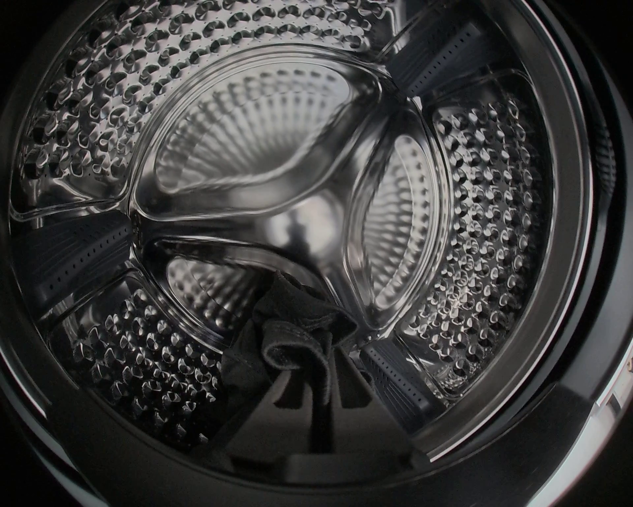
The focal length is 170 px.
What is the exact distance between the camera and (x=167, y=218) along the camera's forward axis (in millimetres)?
176

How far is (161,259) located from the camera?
191mm

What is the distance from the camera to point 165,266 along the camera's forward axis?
196 mm

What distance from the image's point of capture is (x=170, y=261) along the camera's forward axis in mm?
197

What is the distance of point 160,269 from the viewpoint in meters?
0.19

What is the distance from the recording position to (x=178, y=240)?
191 millimetres
